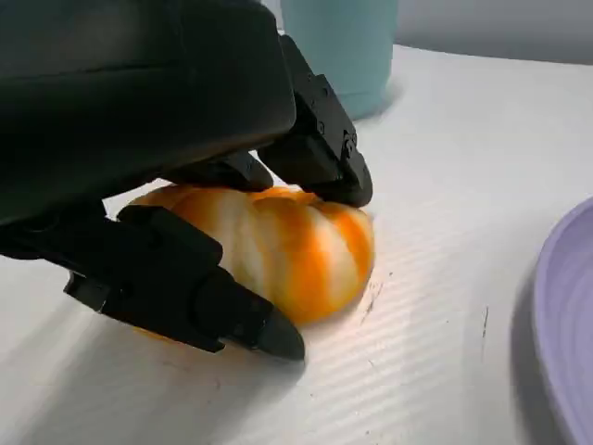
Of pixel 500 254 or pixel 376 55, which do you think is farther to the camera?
pixel 376 55

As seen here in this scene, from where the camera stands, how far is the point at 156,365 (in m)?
0.14

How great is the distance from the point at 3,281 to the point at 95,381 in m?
0.09

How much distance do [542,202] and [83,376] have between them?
226 millimetres

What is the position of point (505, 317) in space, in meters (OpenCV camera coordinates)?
(0.081, 0.037, 0.143)

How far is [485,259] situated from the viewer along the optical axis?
16.4 cm

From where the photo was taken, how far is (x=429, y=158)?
0.22m

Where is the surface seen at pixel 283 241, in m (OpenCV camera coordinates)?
(-0.006, 0.006, 0.134)

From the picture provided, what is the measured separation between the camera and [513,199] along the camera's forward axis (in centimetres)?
18.9

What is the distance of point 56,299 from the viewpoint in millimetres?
173

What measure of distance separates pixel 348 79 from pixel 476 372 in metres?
0.19

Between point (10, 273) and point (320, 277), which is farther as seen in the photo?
point (10, 273)

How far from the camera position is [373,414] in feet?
0.41

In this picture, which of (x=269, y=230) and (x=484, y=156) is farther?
(x=484, y=156)

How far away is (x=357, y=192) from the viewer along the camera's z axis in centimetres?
15.2

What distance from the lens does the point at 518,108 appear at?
0.25m

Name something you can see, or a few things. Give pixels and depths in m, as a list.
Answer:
- covered bun (286, 246): 0.134 m

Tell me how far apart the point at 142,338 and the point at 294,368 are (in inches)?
2.62
